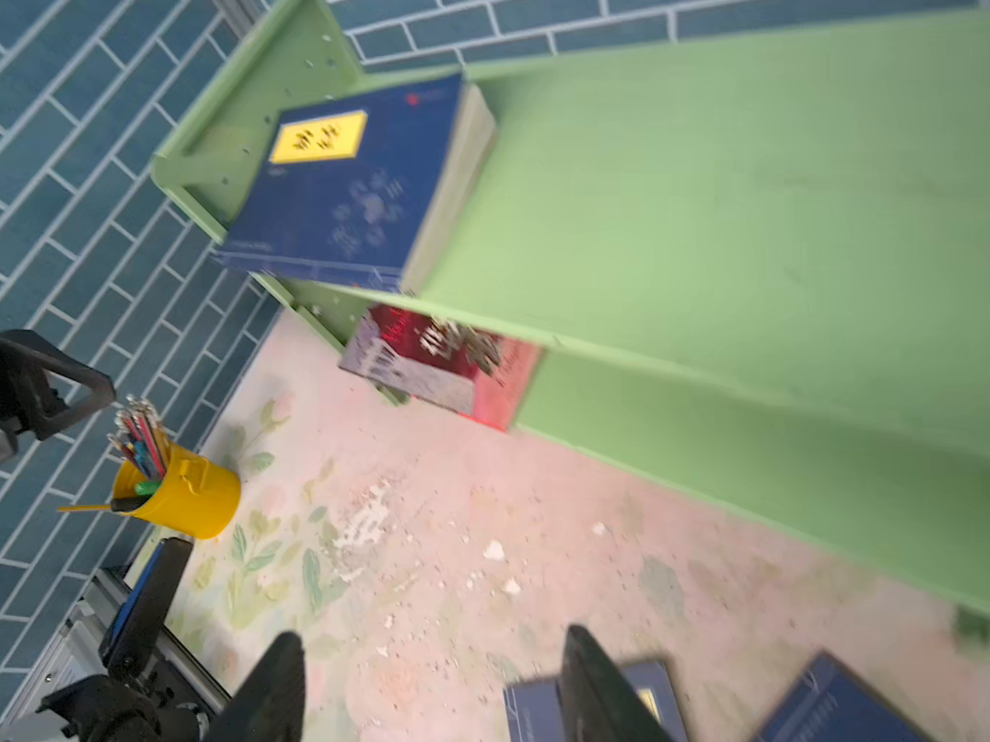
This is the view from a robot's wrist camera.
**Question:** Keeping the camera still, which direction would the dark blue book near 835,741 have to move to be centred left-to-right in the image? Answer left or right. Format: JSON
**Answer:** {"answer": "left"}

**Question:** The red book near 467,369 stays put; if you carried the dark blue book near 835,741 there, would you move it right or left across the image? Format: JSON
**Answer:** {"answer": "left"}

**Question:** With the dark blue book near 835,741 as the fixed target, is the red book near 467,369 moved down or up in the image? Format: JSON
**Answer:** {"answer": "down"}

